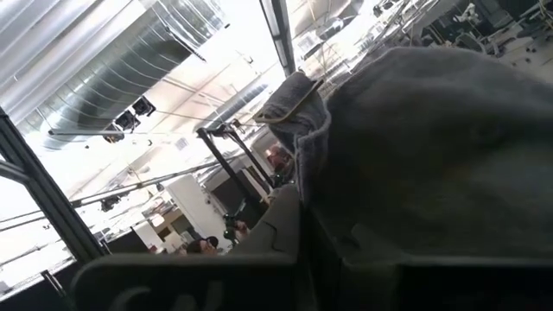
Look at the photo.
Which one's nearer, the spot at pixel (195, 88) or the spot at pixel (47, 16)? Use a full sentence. For the spot at pixel (195, 88) versus the spot at pixel (47, 16), closer to the camera is the spot at pixel (47, 16).
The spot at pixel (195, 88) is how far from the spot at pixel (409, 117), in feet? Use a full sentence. The 3D distance between the spot at pixel (409, 117) and the spot at pixel (195, 88) comes to 14.4 feet.
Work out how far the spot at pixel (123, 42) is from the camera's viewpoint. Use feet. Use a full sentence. The camera sees the spot at pixel (123, 42) at a depth of 7.0 feet.
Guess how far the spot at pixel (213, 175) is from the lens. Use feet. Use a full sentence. In this image, the depth of the spot at pixel (213, 175) is roughly 15.7 feet.
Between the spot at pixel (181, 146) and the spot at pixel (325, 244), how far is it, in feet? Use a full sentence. The distance from the spot at pixel (325, 244) to the spot at pixel (181, 146) is 15.7 feet.
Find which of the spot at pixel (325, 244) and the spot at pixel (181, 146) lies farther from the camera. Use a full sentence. Between the spot at pixel (181, 146) and the spot at pixel (325, 244), the one that lies farther from the camera is the spot at pixel (181, 146).
